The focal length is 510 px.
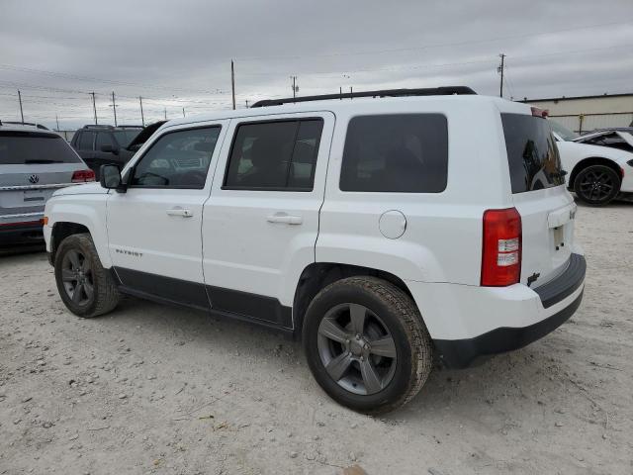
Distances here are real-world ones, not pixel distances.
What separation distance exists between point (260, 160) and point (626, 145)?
9.54 metres

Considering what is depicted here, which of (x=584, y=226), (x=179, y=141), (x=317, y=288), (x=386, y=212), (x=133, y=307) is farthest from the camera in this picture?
(x=584, y=226)

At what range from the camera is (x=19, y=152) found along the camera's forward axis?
22.6 feet

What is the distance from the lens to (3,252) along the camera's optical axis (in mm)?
7785

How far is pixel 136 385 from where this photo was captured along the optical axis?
3.49 m

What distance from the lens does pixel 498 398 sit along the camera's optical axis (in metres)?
3.26

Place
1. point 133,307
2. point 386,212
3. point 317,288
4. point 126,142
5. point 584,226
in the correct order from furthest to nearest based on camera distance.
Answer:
point 126,142
point 584,226
point 133,307
point 317,288
point 386,212

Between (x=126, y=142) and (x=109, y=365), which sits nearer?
(x=109, y=365)

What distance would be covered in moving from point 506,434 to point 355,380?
0.91 metres

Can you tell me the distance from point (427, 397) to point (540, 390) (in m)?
0.75

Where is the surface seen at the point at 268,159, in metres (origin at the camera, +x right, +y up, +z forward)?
(-0.32, 0.52, 3.41)

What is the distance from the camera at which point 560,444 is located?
2746 millimetres

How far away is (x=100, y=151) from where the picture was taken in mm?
12344

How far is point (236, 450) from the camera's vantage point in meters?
2.75

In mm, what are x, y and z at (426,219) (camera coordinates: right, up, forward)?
(579, 96, 2656)

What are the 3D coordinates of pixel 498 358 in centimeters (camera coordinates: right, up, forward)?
(135, -90, 375)

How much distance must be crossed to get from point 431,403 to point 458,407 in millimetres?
164

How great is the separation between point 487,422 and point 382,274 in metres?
1.07

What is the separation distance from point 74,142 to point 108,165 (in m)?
10.7

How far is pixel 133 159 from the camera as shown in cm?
428

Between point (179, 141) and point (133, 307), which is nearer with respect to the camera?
point (179, 141)

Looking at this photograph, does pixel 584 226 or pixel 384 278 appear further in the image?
pixel 584 226

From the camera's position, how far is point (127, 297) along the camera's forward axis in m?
5.23
